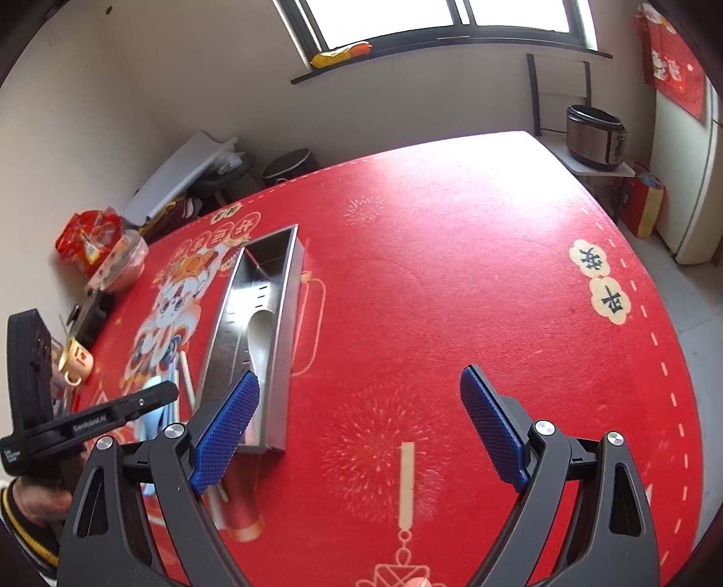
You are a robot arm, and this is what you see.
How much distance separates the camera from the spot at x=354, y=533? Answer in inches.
Around 6.1 in
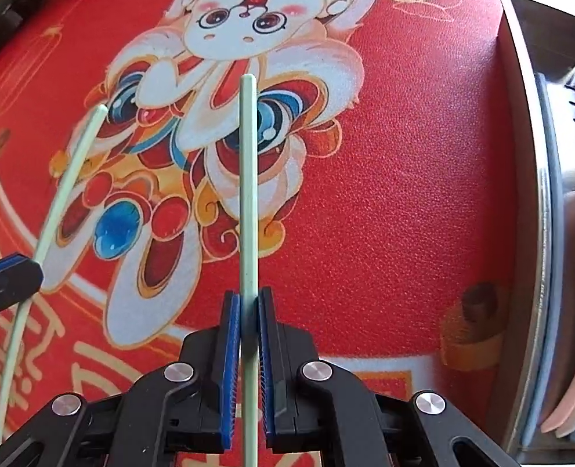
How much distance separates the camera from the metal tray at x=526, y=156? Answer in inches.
Around 6.0 in
